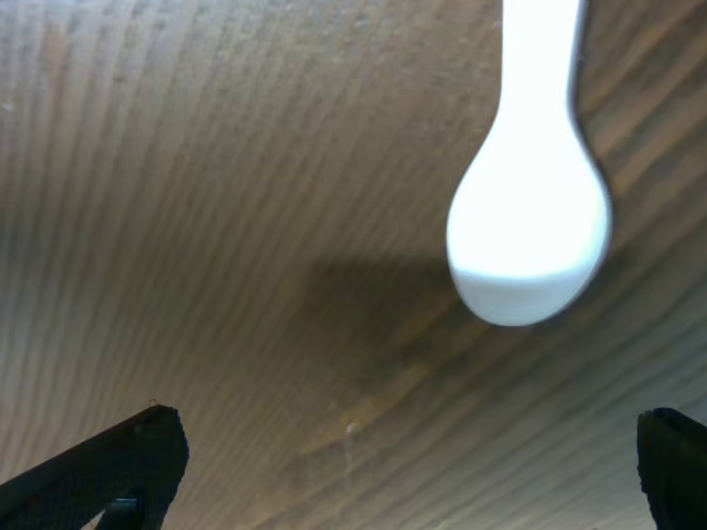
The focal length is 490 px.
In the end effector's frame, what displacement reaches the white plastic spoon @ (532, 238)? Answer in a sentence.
The gripper-frame move from the fingertips to the white plastic spoon @ (532, 238) is 31 mm to the right, 28 mm up and 33 mm forward.

